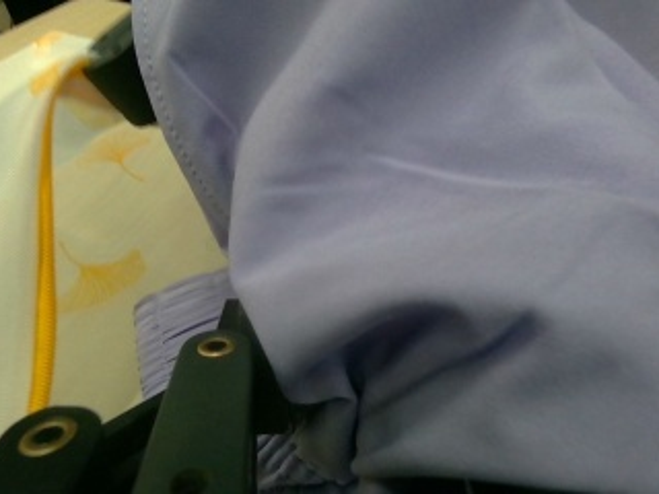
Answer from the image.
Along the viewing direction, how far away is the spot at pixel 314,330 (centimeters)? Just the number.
7.1
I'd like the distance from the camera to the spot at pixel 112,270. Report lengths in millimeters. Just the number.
260
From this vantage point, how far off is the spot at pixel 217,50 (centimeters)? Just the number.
9.6
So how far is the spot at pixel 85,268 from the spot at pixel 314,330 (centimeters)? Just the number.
23.6
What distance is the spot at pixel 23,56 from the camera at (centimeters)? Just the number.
40.1
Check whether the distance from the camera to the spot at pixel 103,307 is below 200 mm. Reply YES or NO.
NO.
